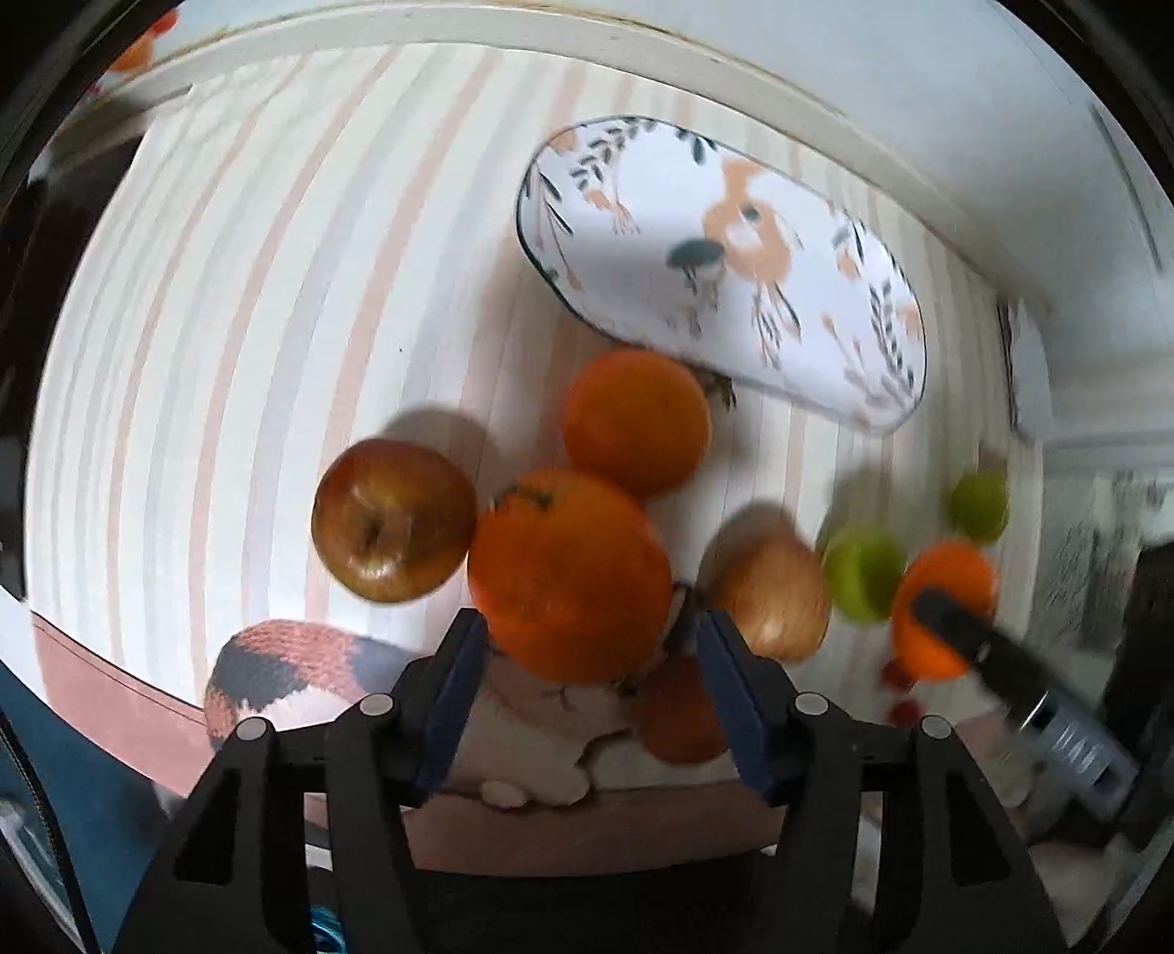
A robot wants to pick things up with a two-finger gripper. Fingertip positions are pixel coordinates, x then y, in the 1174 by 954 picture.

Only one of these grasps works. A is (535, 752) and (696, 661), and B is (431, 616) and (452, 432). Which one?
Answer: B

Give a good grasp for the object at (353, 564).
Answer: [[506, 675], [593, 458]]

